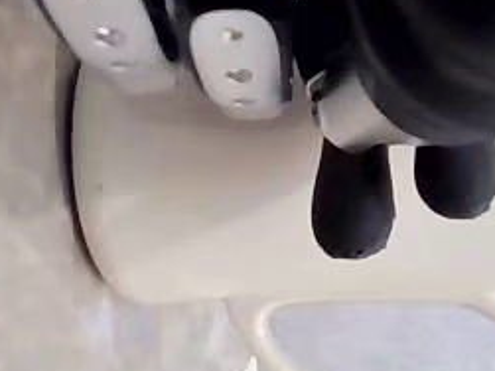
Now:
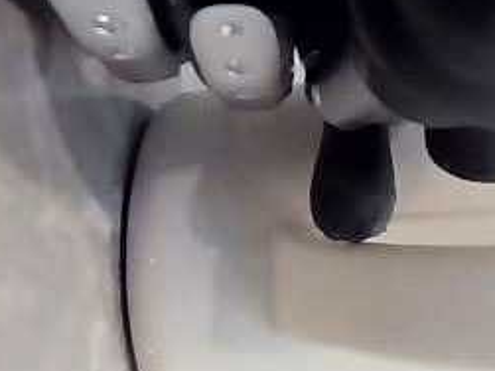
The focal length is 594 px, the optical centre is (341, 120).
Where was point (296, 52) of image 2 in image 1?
on the gripper
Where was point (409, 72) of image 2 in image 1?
on the gripper
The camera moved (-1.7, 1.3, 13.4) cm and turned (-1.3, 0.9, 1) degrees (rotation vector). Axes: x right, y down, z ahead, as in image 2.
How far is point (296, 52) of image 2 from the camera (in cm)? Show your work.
In image 1: it moves with the camera, so can't triangulate
Depth ≈ 11.1 cm
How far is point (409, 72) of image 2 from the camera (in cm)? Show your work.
In image 1: it moves with the camera, so can't triangulate
Depth ≈ 7.6 cm
